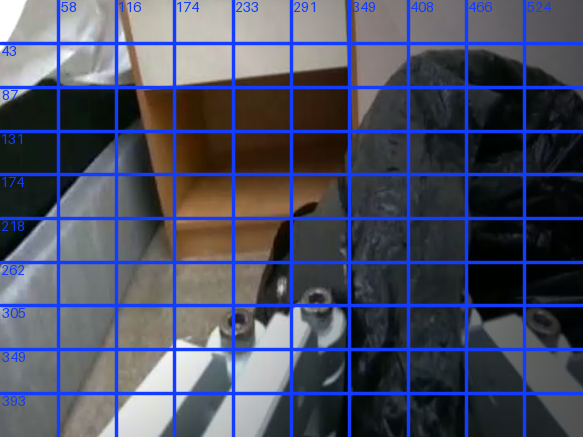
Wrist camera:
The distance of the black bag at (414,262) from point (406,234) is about 0.6 cm.
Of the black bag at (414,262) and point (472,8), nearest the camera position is the black bag at (414,262).
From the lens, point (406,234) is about 10.2 cm away.
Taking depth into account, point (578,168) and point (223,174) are 86.4 cm apart.
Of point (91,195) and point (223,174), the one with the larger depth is point (223,174).
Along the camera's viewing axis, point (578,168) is 18.2 cm out.
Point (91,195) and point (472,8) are 88.7 cm apart.
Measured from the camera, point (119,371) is 66.2 cm away.
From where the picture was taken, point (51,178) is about 66.1 cm away.
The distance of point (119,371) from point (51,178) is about 25.3 cm.
